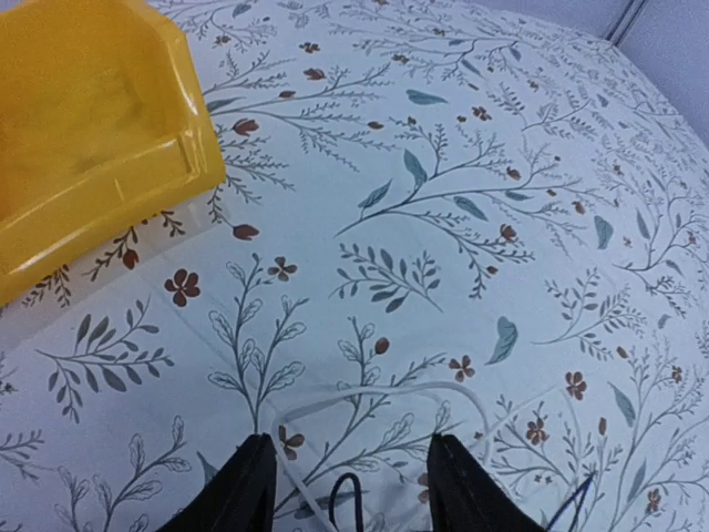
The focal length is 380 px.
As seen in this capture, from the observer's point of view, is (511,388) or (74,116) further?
(74,116)

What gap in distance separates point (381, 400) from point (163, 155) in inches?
5.26

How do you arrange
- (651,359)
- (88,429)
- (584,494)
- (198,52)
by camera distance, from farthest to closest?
(198,52) → (651,359) → (584,494) → (88,429)

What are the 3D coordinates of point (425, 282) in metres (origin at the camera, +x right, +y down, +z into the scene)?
(0.036, 0.010, 0.178)

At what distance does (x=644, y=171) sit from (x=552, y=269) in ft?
0.700

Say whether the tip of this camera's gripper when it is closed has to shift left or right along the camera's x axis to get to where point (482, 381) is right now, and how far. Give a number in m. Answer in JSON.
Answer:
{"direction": "right", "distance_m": 0.059}

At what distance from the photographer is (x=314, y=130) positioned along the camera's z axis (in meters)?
0.215

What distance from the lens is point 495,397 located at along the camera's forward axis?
0.156 meters

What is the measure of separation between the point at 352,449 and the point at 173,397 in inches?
2.91

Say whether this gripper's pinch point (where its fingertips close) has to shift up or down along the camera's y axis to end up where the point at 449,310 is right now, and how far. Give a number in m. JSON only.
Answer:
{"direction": "up", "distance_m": 0.028}

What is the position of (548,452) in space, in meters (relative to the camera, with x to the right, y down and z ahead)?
(0.093, 0.090, 0.146)

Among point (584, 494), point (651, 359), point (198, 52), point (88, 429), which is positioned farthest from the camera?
point (198, 52)

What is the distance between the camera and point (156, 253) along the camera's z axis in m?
0.160

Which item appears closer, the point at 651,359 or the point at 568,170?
the point at 651,359

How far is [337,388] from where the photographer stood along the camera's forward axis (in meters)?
0.147

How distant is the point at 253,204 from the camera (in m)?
0.182

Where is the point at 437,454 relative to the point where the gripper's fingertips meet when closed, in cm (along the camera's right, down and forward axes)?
(2.2, -0.1, -0.6)

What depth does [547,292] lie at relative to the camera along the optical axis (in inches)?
7.47

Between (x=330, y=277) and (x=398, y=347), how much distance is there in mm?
43

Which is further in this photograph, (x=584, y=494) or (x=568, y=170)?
(x=568, y=170)

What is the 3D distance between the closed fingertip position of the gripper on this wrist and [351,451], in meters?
0.047

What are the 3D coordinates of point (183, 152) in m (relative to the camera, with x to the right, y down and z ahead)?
(-0.068, -0.044, 0.140)

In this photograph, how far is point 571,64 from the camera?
36.7 cm

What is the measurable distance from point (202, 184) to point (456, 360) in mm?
135

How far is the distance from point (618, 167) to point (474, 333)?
0.240 metres

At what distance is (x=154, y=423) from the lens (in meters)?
0.125

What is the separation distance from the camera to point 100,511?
102 mm
